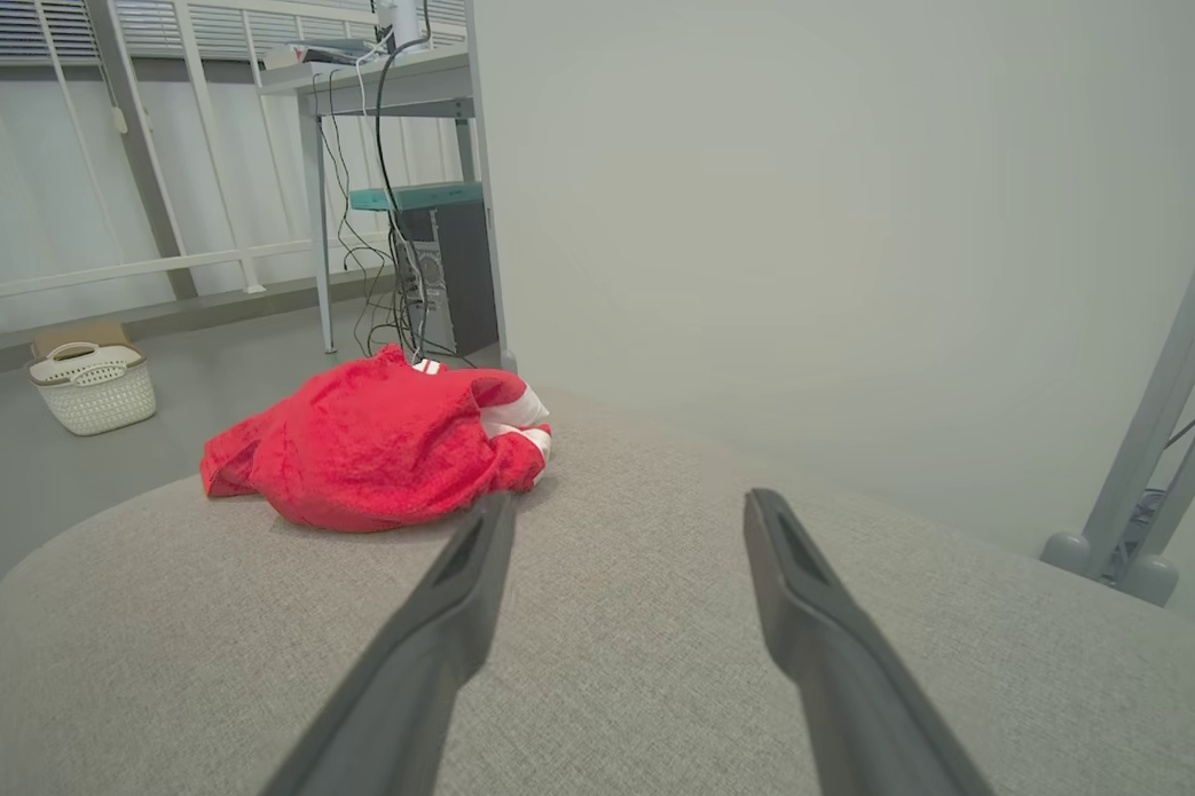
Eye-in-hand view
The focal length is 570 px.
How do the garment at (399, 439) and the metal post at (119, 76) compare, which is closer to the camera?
the garment
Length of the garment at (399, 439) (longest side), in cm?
25cm
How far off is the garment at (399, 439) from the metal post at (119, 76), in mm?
2191mm
